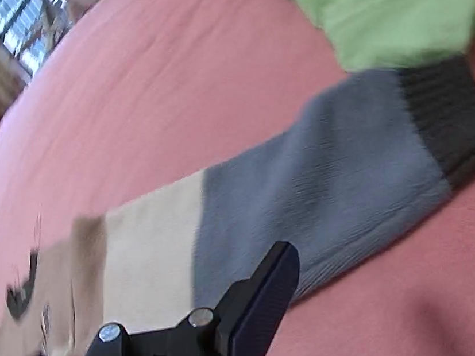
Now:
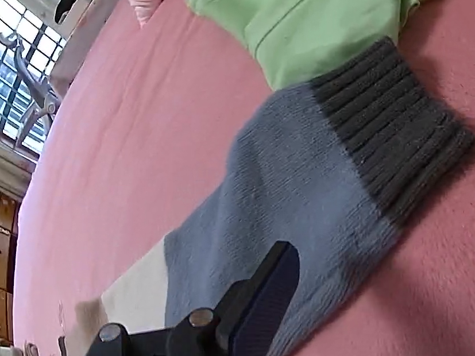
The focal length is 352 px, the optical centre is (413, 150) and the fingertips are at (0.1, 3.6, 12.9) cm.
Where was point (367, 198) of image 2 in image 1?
[432, 163]
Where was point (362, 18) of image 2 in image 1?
[441, 33]
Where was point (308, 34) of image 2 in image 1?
[389, 31]
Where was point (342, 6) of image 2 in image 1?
[423, 18]
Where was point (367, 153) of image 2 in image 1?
[433, 132]
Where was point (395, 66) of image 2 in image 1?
[464, 75]
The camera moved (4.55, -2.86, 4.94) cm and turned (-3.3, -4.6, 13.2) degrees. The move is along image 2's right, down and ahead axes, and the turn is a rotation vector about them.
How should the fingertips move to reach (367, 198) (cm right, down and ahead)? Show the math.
In image 1: (432, 163)
Lens distortion: small
Corrected for the turn = (432, 163) rotated by (3.3, 4.6, -13.2) degrees = (460, 135)
Shift in x = 460 - 367 = 93 px
Pixels from centre = 460 - 413 = 47 px
Depth = (focal length * move right - pixels from centre * move ahead) / shift = (352 * 4.55 - 47 * 4.94) / 93 = (1601.6 - 232.18) / 93 = 1369.42 / 93 = 14.7 cm
Right of the camera = (x - centre x) * depth / focal length = (367 - 413) * 14.7 / 352 = -1.9 cm
Down from the camera = (y - centre y) * depth / focal length = (198 - 150) * 14.7 / 352 = 2.0 cm
Offset = (right, down, depth) - fingertips = (-1.9, 2.0, 14.7) - (0.1, 3.6, 12.9) = (-2.0, -1.6, 1.8) cm
Between the fingers? no
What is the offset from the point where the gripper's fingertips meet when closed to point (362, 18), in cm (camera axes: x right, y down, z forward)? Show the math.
In image 1: (441, 33)
Lens distortion: small
Corrected for the turn = (441, 33) rotated by (3.3, 4.6, -13.2) degrees = (440, 3)
Shift in x = 440 - 362 = 78 px
Pixels from centre = 440 - 413 = 27 px
Depth = (focal length * move right - pixels from centre * move ahead) / shift = (352 * 4.55 - 27 * 4.94) / 78 = (1601.6 - 133.38) / 78 = 1468.22 / 78 = 18.8 cm
Right of the camera ~ -2.9 cm
Down from the camera ~ -7.5 cm
Offset = (right, down, depth) - fingertips = (-2.9, -7.5, 18.8) - (0.1, 3.6, 12.9) = (-3.0, -11.1, 5.9) cm
Between the fingers? no
